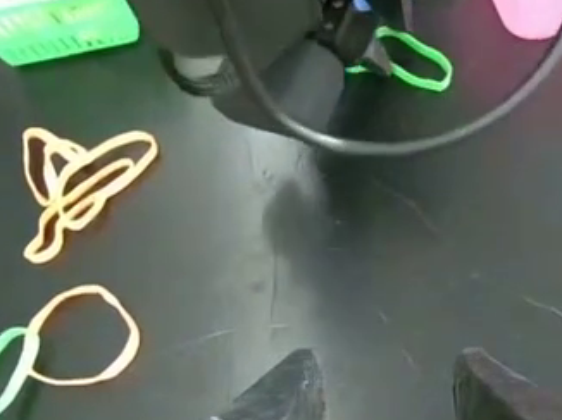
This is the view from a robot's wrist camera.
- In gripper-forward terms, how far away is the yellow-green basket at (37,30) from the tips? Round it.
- 28 centimetres
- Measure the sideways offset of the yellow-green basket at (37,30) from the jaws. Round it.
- 20 centimetres left
